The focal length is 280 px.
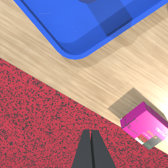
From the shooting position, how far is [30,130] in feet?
5.16

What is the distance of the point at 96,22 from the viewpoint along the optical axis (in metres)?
0.43

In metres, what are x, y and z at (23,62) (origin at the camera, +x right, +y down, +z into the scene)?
(-0.099, -0.035, 0.463)

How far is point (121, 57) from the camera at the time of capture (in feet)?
1.51

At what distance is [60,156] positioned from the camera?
1.68 m

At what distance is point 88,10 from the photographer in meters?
0.42

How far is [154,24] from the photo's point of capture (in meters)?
0.43

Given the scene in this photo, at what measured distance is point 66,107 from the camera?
1.49m

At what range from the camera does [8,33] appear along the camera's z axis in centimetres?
43.7

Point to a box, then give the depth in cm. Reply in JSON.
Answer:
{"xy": [146, 126], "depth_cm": 49.9}
